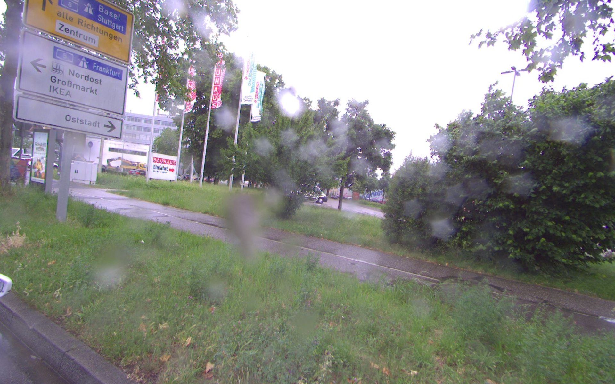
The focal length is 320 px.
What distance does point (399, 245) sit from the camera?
989 cm

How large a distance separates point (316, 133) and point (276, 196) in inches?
130

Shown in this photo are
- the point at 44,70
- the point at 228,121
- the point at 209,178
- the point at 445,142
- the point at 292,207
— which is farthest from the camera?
the point at 209,178

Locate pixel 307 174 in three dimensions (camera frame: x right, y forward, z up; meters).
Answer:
(-0.04, 12.76, 1.02)

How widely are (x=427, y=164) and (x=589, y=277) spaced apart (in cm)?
490

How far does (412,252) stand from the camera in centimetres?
951

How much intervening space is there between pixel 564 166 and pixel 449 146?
2643 millimetres

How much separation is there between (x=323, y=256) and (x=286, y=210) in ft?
20.5

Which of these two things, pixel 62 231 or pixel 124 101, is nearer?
pixel 62 231

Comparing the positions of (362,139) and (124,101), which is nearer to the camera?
(124,101)

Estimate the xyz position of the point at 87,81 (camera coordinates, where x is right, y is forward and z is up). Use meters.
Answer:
(-4.85, 6.92, 2.51)

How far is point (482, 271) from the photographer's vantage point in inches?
311

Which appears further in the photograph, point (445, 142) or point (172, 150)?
point (445, 142)

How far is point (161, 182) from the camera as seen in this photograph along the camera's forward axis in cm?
2316

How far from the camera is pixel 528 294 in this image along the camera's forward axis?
6271 mm

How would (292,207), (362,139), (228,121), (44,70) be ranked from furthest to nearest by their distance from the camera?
1. (228,121)
2. (362,139)
3. (292,207)
4. (44,70)

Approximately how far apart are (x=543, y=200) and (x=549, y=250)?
1.11 m

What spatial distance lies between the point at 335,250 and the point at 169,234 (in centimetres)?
426

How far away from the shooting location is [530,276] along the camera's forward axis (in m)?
7.64

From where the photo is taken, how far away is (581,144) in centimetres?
647

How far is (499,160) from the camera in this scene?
8402 mm

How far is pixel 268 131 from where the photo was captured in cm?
1276

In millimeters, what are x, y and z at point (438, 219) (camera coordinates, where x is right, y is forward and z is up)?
(4593, 11198, -638)
